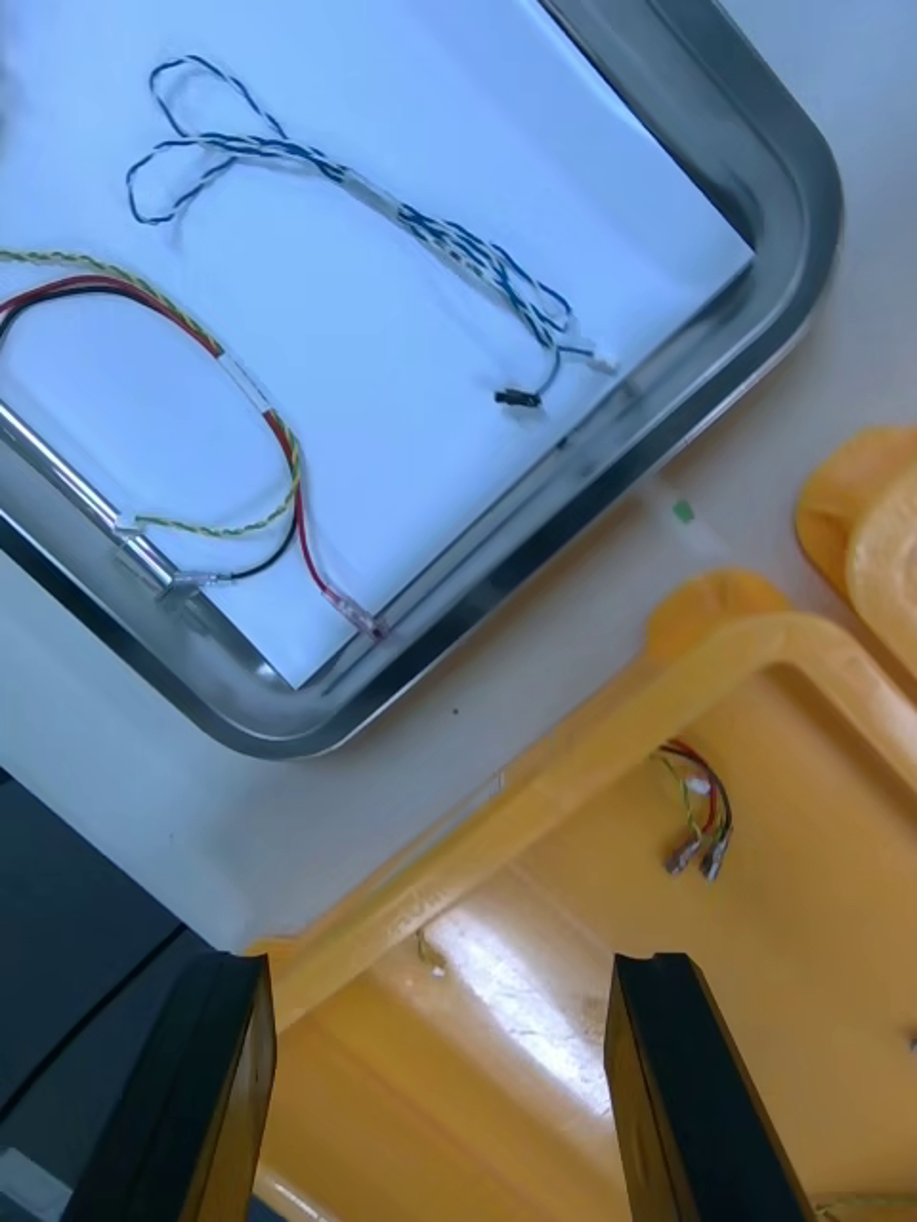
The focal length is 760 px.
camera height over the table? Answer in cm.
It's 25.8 centimetres up.
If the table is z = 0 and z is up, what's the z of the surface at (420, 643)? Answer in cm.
It's 3.2 centimetres up.
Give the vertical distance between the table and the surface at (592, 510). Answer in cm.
Its height is 3.4 centimetres.
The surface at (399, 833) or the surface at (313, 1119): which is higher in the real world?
It's the surface at (313, 1119).
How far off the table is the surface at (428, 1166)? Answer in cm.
It's 2.6 centimetres up.
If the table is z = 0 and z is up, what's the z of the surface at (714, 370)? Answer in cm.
Its height is 3.2 centimetres.
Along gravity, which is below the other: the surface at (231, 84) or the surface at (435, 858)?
The surface at (231, 84) is lower.
